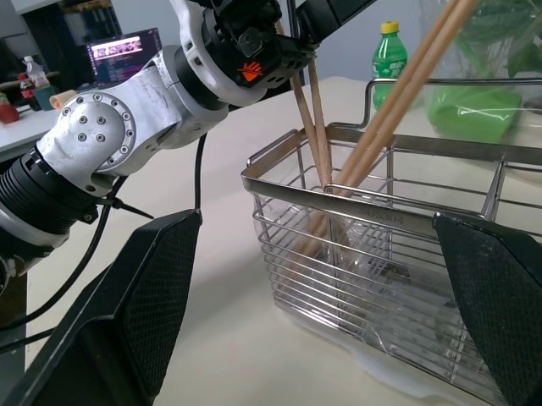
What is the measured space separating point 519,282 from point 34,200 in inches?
9.55

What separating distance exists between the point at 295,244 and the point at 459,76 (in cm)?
32.1

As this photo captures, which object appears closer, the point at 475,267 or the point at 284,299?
the point at 475,267

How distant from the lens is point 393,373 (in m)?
0.228

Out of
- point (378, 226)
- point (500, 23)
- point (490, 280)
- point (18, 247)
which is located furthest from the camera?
point (500, 23)

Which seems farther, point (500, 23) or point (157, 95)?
point (500, 23)

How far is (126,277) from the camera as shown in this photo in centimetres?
6.3

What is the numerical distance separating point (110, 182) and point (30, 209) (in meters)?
0.050

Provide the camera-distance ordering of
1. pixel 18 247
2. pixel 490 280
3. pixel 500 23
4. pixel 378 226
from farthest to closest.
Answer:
pixel 500 23, pixel 18 247, pixel 378 226, pixel 490 280

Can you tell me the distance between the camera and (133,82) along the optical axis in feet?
0.680

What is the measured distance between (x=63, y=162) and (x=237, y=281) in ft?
0.633

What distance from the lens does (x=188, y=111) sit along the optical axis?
210 millimetres

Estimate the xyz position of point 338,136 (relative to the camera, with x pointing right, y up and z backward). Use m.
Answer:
(0.049, 0.047, -0.234)

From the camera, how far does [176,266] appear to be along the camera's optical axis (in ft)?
0.263

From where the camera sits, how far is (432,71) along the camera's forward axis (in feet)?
0.625

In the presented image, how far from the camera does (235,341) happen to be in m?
0.279

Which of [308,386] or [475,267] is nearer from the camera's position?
[475,267]

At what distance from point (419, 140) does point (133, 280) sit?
0.631ft

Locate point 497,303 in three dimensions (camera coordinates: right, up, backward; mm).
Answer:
(49, -21, -71)

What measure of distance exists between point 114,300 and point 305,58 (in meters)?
0.203

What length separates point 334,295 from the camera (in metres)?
0.233

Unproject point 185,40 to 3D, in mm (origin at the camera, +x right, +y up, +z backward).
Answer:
(-47, 92, -187)

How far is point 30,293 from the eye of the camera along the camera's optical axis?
0.352m
